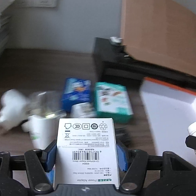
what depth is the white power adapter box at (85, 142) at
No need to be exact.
~5 inches
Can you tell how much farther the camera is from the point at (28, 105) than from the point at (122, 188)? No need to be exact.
~7 inches
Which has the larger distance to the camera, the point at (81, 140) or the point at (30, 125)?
the point at (30, 125)
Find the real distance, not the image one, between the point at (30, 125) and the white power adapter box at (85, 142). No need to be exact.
~6 inches
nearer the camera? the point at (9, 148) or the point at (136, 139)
the point at (9, 148)
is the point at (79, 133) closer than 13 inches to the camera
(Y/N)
Y
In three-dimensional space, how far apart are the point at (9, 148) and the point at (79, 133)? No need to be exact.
~6 inches
